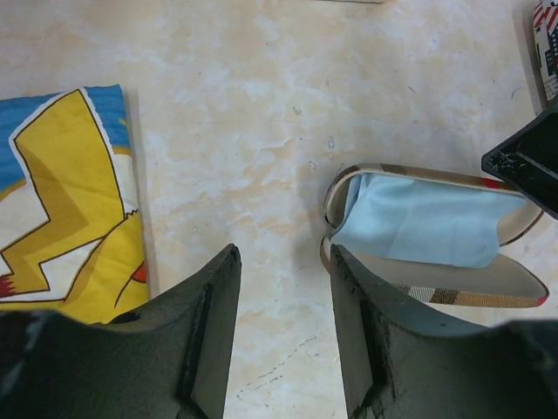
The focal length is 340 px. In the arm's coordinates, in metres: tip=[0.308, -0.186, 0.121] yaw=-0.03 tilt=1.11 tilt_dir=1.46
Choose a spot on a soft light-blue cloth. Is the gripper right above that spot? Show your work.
Soft light-blue cloth: pixel (404, 218)
Spot straight below the gripper: (265, 269)
Offset right in the picture ≈ 0.093 m
Offset up in the picture ≈ 0.033 m
Picture right, in the arm's axes = (cos(yaw), sin(yaw)) = (cos(-0.03), sin(-0.03)) = (1.000, -0.030)
Picture up, in the arm's axes = (-sin(yaw), cos(yaw)) = (0.030, 1.000)
Move = offset right × picture right + offset up × picture up = 0.093 × (1.000, -0.030) + 0.033 × (0.030, 1.000) = (0.094, 0.030) m
Target = tip + move = (0.308, -0.186) + (0.094, 0.030) = (0.402, -0.156) m
Distance to move = √(0.094² + 0.030²) = 0.099 m
Lined up (within 0.02 m)? 0.099 ≥ 0.02, so no
